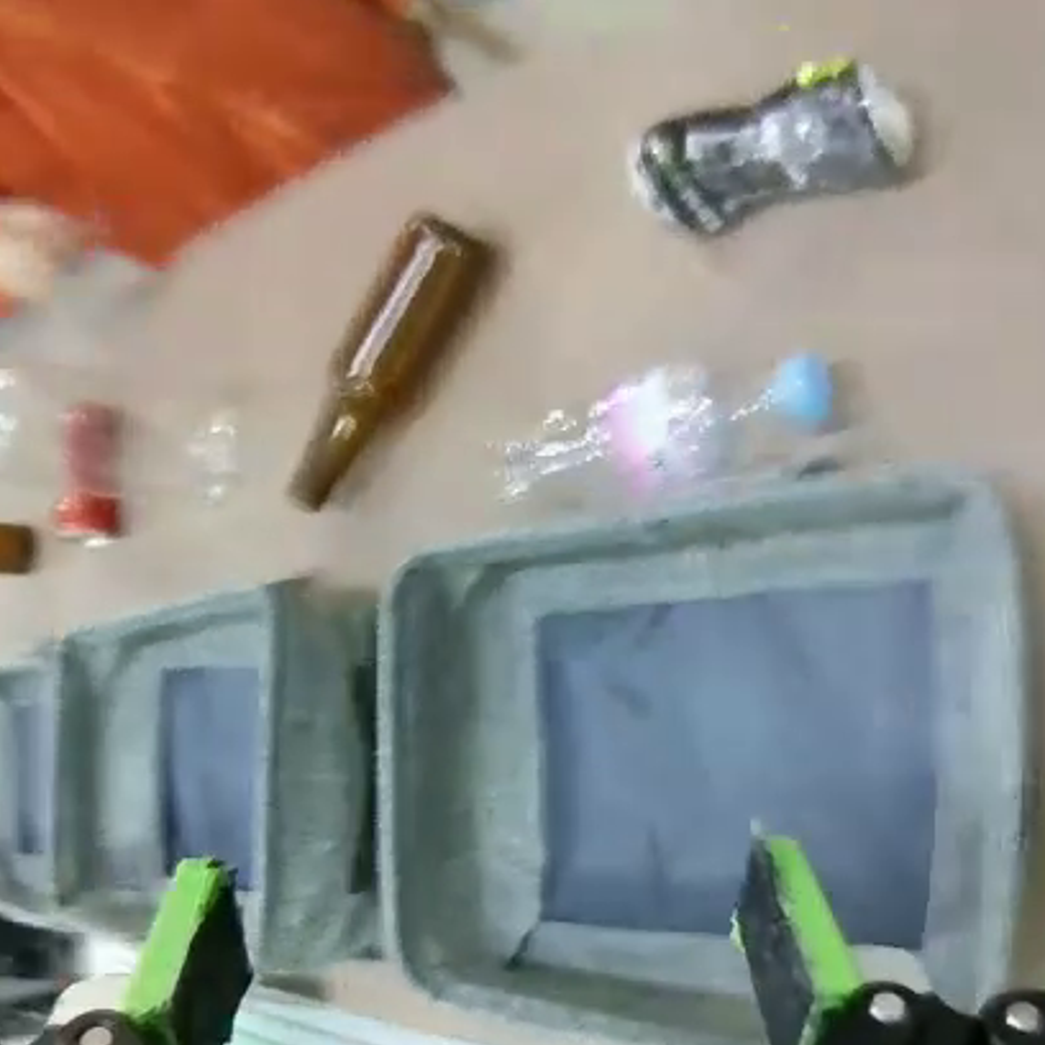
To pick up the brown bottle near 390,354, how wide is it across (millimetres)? 57 millimetres
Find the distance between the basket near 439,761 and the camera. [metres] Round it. 0.47 metres
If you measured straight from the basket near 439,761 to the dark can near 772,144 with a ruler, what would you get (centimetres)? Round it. 34 centimetres
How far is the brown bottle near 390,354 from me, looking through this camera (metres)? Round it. 0.53 metres
